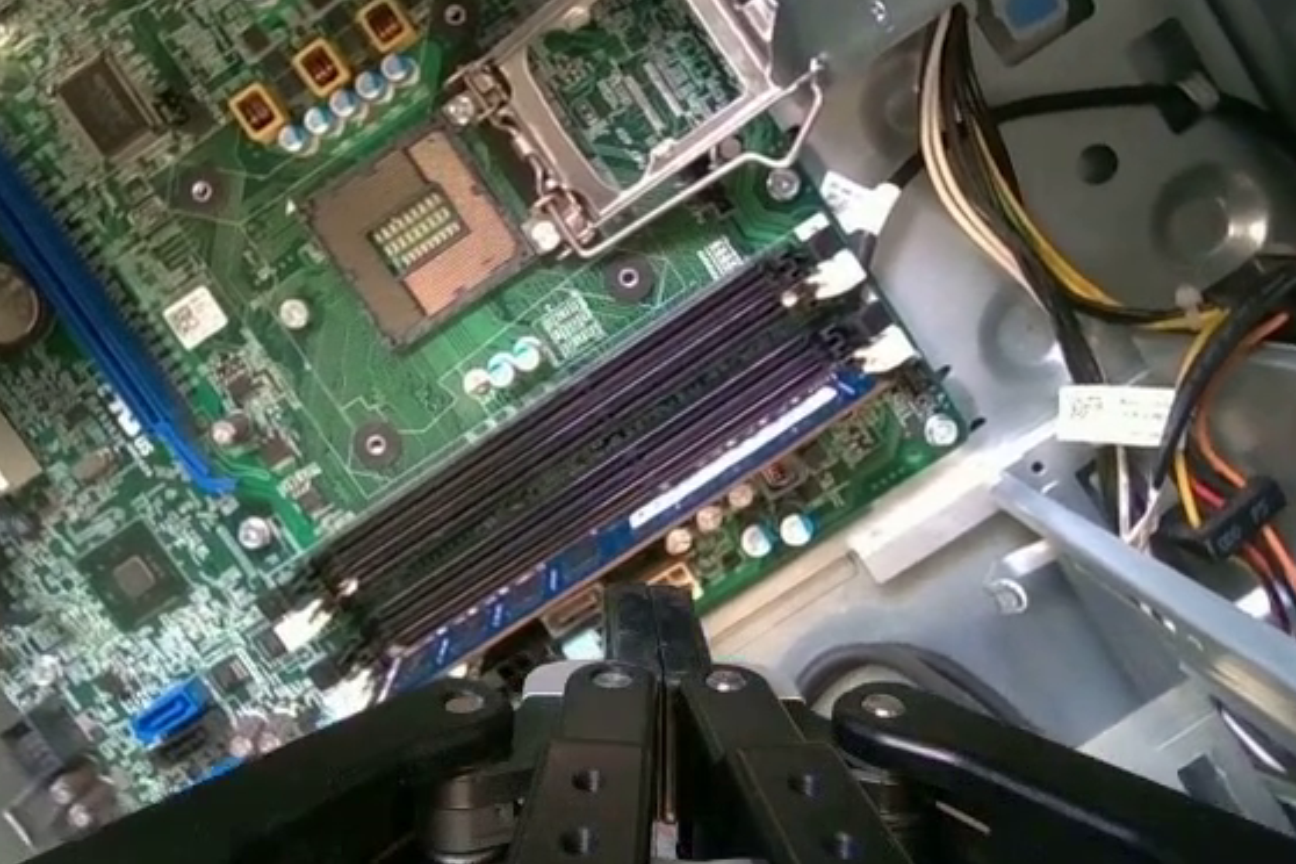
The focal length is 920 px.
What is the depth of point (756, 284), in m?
0.22
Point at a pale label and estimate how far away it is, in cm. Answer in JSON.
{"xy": [737, 444], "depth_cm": 20.9}
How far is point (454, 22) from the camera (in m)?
0.22
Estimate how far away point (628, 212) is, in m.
0.22
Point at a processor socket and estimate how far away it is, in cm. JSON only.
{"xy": [423, 240], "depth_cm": 22.3}
